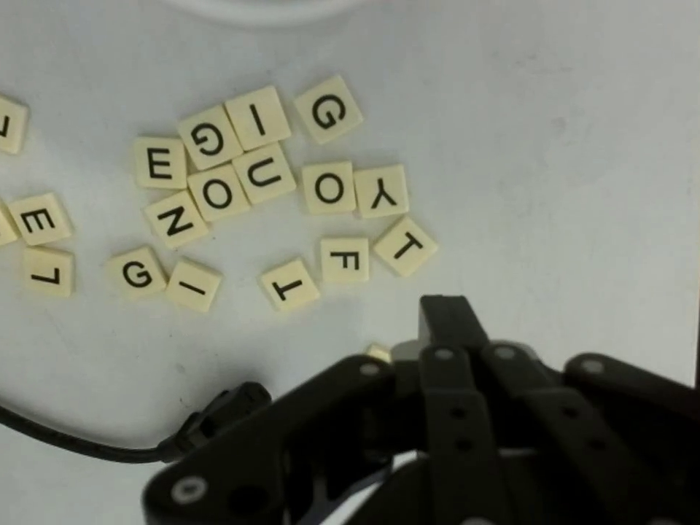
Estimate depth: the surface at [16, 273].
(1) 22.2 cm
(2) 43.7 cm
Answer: 1
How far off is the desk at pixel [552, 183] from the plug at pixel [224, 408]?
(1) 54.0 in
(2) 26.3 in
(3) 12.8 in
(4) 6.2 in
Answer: 4
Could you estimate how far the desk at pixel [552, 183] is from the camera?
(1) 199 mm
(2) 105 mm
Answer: 1
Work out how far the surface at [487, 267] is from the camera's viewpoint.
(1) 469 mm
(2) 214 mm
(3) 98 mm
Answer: 2
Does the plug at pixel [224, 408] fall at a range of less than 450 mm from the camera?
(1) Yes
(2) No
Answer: 1
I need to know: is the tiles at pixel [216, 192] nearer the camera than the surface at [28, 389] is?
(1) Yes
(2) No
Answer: 1
